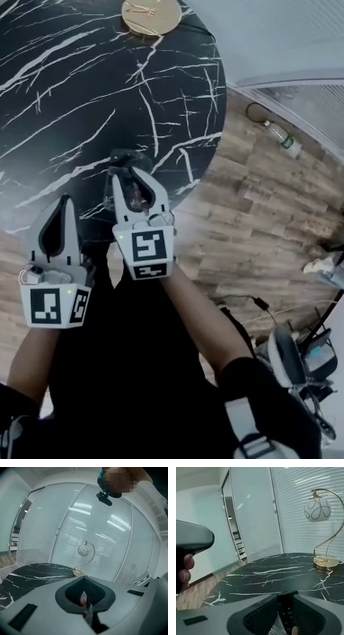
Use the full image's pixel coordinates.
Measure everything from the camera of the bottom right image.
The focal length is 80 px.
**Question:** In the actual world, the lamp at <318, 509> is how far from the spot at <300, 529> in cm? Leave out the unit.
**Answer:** 32.9

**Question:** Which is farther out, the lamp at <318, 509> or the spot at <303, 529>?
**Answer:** spot at <303, 529>

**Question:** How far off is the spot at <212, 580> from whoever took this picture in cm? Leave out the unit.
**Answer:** 219.7

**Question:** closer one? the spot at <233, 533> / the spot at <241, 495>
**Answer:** spot at <241, 495>

